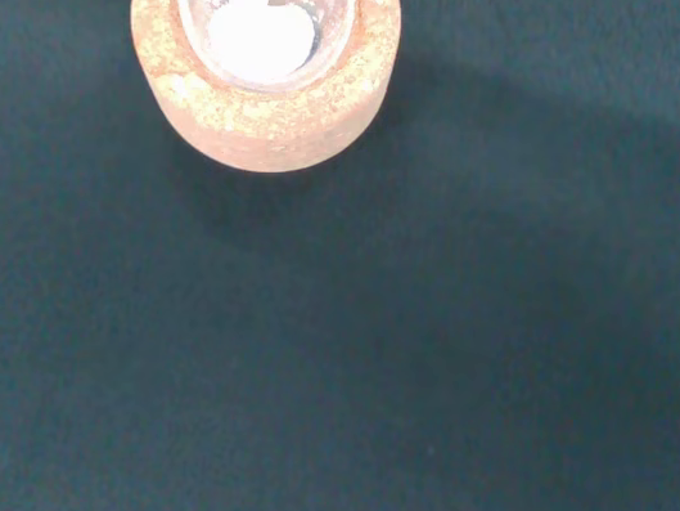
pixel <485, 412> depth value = 238mm
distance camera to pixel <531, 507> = 233mm
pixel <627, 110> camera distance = 262mm
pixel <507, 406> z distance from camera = 239mm
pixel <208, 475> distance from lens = 229mm
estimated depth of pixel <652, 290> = 249mm
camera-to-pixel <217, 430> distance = 232mm
